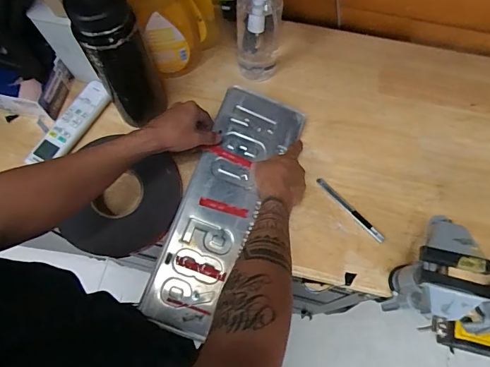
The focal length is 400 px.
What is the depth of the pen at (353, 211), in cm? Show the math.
Opposite edges: (317, 178), (383, 241)
True span across the view ≈ 14.0 cm
Span in pixels = √((383 − 317)² + (241 − 178)²) = 91 px
Distance from the camera = focal length × true span / span in pixels = 400 × 14.0 / 91 = 61.5 cm
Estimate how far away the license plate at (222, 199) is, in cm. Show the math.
Opposite edges: (268, 97), (168, 330)
True span across the view ≈ 38.6 cm
Span in pixels = √((268 − 168)² + (330 − 97)²) = 254 px
Distance from the camera = focal length × true span / span in pixels = 400 × 38.6 / 254 = 60.8 cm
